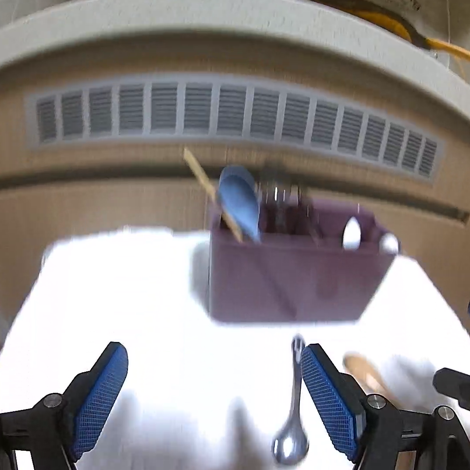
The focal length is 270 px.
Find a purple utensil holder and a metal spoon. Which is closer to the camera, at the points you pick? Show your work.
Purple utensil holder: pixel (296, 276), depth ≈ 22.0 cm
Metal spoon: pixel (291, 445), depth ≈ 16.7 cm
Depths: 16.7 < 22.0
Closer: metal spoon
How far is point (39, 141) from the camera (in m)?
0.257
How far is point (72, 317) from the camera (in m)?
0.249
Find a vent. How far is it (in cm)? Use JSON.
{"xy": [45, 106], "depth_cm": 23.1}
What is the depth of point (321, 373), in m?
0.091
